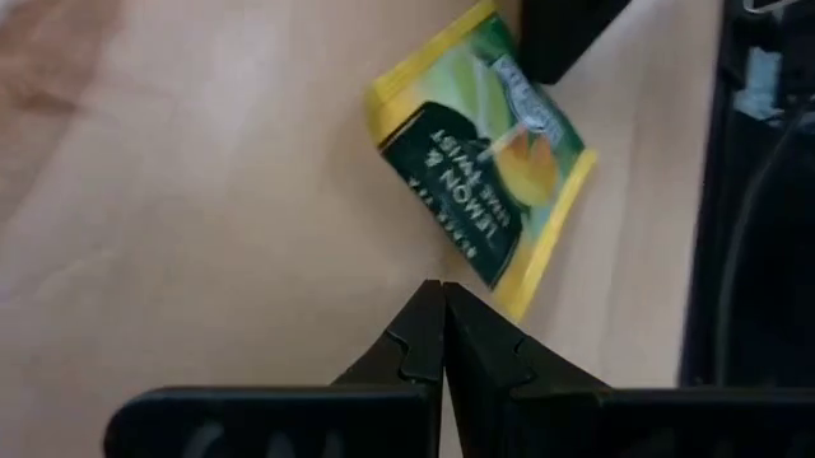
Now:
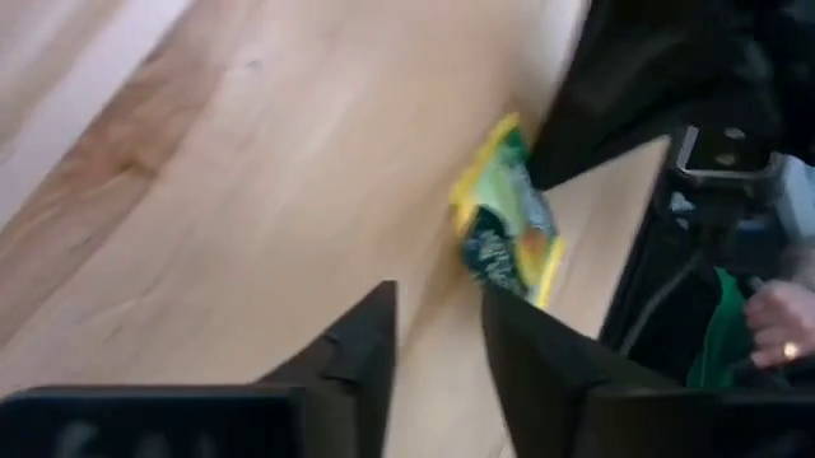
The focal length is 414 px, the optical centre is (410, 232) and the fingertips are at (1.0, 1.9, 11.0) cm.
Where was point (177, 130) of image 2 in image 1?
[86, 53]
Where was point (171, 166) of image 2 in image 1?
[88, 95]
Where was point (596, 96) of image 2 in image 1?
out of view
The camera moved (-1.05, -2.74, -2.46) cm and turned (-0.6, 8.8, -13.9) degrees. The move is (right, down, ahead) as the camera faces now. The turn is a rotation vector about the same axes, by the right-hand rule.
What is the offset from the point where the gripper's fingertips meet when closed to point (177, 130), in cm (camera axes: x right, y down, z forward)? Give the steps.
Same point in image 1: (86, 53)
Lens distortion: small
Corrected for the turn = (86, 53) rotated by (0.6, -8.8, 13.9) degrees = (32, -69)
Shift in y = -69 - 130 = -199 px
Pixels from centre = -69 - 232 = -301 px
Depth = (focal length * move down - pixels from centre * move ahead) / shift = (414 * (-2.74) - (-301) * (-2.46)) / (-199) = (-1134.36 - 740.46) / (-199) = -1874.82 / (-199) = 9.4 cm
Right of the camera = (x - centre x) * depth / focal length = (177 - 410) * 9.4 / 414 = -5.3 cm
Down from the camera = (y - centre y) * depth / focal length = (130 - 232) * 9.4 / 414 = -2.3 cm
Offset = (right, down, depth) - fingertips = (-5.3, -2.3, 9.4) - (1.0, 1.9, 11.0) = (-6.3, -4.2, -1.6) cm
Between the fingers? no
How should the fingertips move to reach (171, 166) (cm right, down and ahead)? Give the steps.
Same point in image 1: (88, 95)
Lens distortion: small
Corrected for the turn = (88, 95) rotated by (0.6, -8.8, 13.9) degrees = (22, -22)
Shift in y = -22 - 166 = -188 px
Pixels from centre = -22 - 232 = -254 px
Depth = (focal length * move down - pixels from centre * move ahead) / shift = (414 * (-2.74) - (-254) * (-2.46)) / (-188) = (-1134.36 - 624.84) / (-188) = -1759.2 / (-188) = 9.4 cm
Right of the camera = (x - centre x) * depth / focal length = (171 - 410) * 9.4 / 414 = -5.4 cm
Down from the camera = (y - centre y) * depth / focal length = (166 - 232) * 9.4 / 414 = -1.5 cm
Offset = (right, down, depth) - fingertips = (-5.4, -1.5, 9.4) - (1.0, 1.9, 11.0) = (-6.4, -3.4, -1.6) cm
Between the fingers? no
